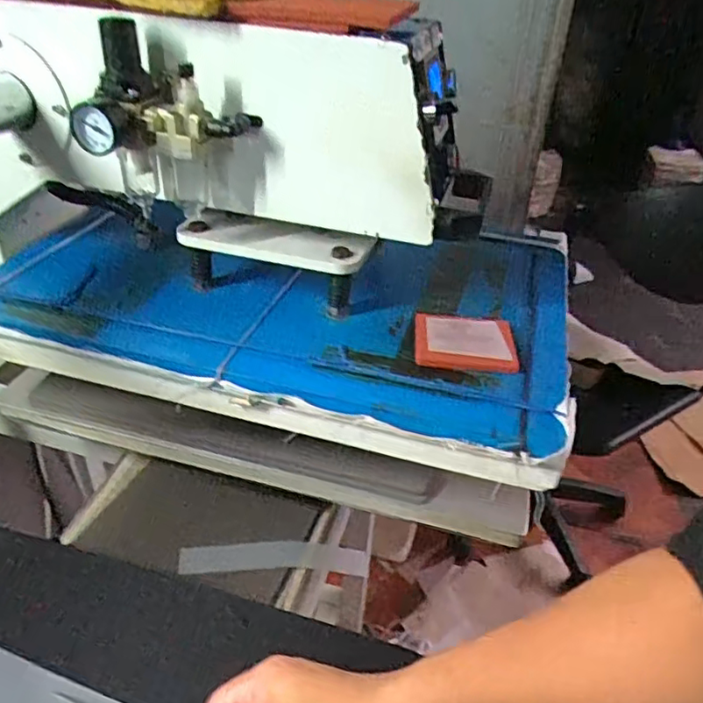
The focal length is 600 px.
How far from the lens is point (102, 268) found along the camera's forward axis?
2.089 feet

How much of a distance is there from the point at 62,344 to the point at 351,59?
0.360 metres

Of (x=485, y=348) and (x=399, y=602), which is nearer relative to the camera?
(x=485, y=348)

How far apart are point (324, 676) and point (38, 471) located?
95.4 centimetres

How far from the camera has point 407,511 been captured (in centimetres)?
59.2

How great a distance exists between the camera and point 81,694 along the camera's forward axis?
1.346 ft

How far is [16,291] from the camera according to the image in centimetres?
60.7

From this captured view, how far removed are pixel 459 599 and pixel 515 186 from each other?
1304mm

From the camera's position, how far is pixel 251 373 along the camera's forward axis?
52.3 cm

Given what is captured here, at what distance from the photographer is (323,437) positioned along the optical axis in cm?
53.3

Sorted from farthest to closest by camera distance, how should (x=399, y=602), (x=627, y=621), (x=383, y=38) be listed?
1. (x=399, y=602)
2. (x=383, y=38)
3. (x=627, y=621)

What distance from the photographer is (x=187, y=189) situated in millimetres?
557

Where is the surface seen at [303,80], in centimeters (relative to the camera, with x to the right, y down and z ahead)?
(-3.9, -21.9, 48.4)

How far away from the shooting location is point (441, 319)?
0.589 meters

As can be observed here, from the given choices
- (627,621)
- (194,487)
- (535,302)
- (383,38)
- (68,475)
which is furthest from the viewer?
(68,475)

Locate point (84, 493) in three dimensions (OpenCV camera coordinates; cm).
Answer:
(-51.1, 27.3, 114.7)

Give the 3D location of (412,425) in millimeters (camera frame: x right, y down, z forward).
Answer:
(50, 61, 492)

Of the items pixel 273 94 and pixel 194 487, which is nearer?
pixel 273 94

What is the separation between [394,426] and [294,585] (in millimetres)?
227

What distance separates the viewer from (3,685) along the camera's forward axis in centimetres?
40.9

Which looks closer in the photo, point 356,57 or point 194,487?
point 356,57

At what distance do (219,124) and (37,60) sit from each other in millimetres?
196

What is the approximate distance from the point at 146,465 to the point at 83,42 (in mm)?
440
